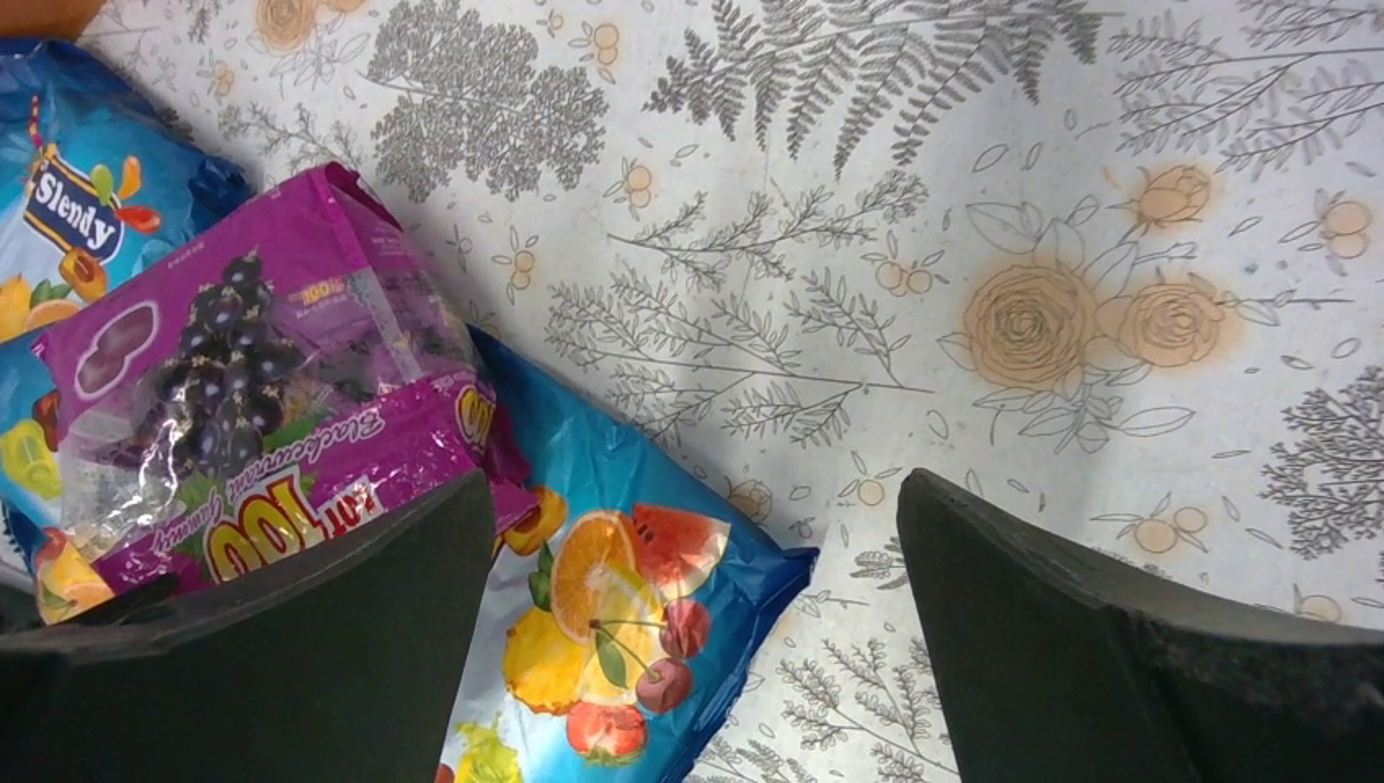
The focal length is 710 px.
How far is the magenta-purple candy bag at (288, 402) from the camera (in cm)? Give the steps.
True size ≈ 14.9 cm
Edges: (64, 505), (462, 324)
Size in the image = √((462 - 64)² + (505 - 324)²) = 437 px
Distance = focal length · true size / size in the image = 710 · 14.9 / 437 = 24.2 cm
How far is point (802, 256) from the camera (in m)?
0.258
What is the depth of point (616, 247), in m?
0.283
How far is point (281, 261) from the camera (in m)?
0.248
